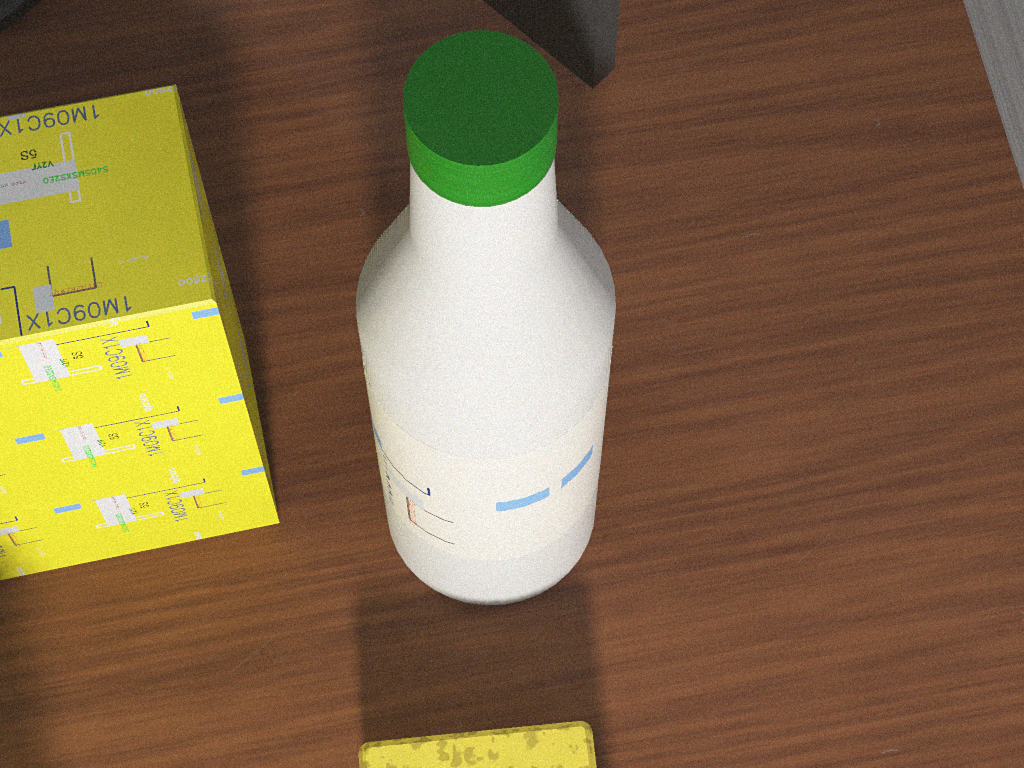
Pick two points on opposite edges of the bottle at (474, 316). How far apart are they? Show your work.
Physical size ≈ 5.9 cm
Endpoints: (356, 305), (613, 329)
Size in pixels = √((613 − 356)² + (329 − 305)²) = 258 px
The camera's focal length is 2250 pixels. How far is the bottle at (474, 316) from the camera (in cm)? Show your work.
Depth = focal length × physical size / size in pixels = 2250 × 5.9 / 258 = 51.5 cm
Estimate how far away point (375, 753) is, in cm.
59.1
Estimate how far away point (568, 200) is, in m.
0.683
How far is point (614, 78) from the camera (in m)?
0.700
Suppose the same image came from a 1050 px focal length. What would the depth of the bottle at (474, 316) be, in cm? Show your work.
Depth = focal length × physical size / size in pixels = 1050 × 5.9 / 258 = 24.0 cm
